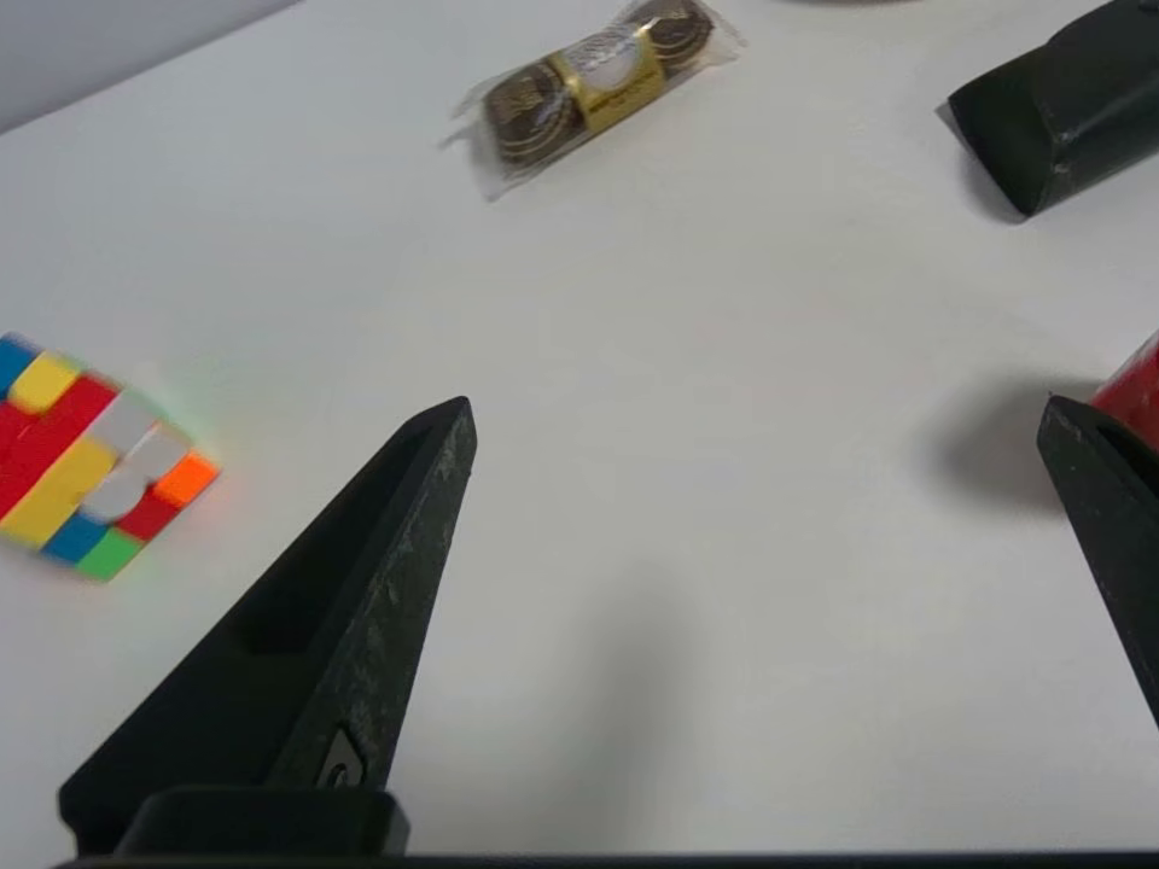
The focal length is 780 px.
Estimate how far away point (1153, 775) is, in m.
0.238
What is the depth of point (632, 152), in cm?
36.9
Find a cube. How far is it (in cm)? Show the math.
Pixel: (57, 460)
Edges: (18, 543), (106, 378)
Span in pixels = sqrt((106 - 18)^2 + (543 - 378)^2) = 187 px
Physical span: about 6.0 cm
Distance = focal length * physical span / span in pixels = 780 * 6.0 / 187 = 25.0 cm
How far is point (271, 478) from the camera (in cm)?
31.0
